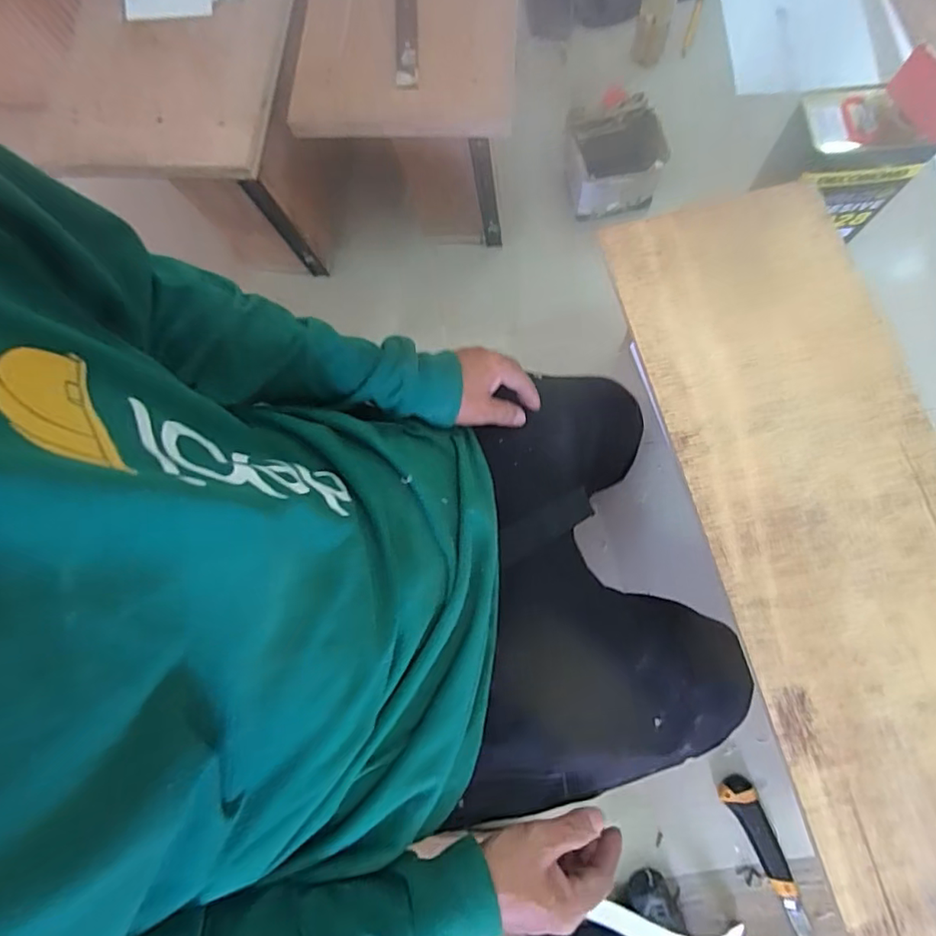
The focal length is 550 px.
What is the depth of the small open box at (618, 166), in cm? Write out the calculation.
Edge pixels: (627, 99), (627, 214)
Real size ≈ 17.7 cm
Size in pixels = 214 − 99 = 115 px
Depth = focal length × real size / size in pixels = 550 × 17.7 / 115 = 84.7 cm
